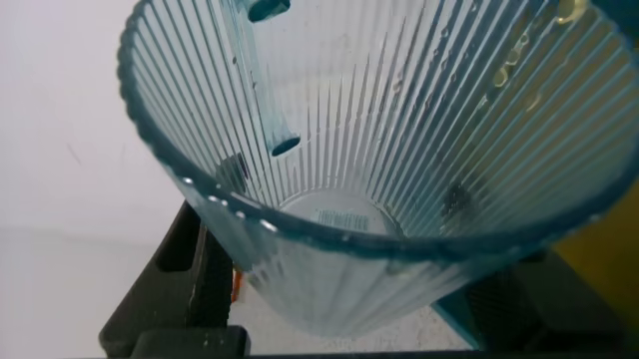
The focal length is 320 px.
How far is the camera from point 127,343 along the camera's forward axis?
0.062 m

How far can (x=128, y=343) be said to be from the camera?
0.062m

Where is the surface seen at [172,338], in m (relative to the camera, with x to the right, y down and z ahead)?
(-0.027, 0.030, 0.060)

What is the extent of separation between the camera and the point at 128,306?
6.8 centimetres

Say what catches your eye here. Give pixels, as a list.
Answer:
- cup [400, 130]

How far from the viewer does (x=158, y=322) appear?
66 mm

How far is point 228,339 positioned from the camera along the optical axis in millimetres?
61

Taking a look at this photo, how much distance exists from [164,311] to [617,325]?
0.092 meters

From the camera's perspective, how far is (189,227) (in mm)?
86

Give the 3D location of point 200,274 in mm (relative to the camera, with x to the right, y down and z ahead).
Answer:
(-26, 23, 75)

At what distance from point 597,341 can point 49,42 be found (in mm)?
621

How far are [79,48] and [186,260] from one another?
524mm

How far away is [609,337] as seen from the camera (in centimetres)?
6.3

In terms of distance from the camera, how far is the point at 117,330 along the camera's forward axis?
0.064 m
